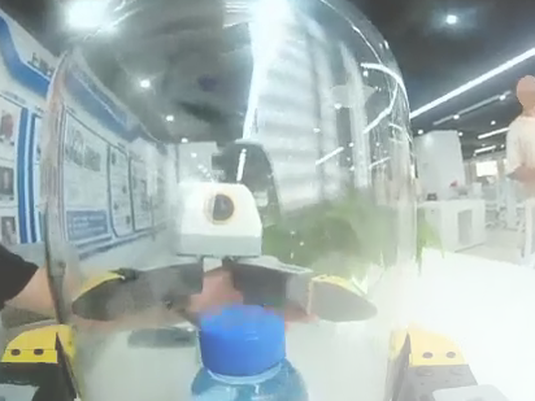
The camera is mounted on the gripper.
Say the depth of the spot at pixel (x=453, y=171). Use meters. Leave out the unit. 4.58
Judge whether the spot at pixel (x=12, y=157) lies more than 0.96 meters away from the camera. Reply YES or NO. YES.
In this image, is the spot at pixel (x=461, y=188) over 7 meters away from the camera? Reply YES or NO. NO.
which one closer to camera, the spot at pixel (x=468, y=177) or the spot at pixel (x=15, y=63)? spot at pixel (x=15, y=63)
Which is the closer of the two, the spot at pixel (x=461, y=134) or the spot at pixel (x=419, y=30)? spot at pixel (x=419, y=30)
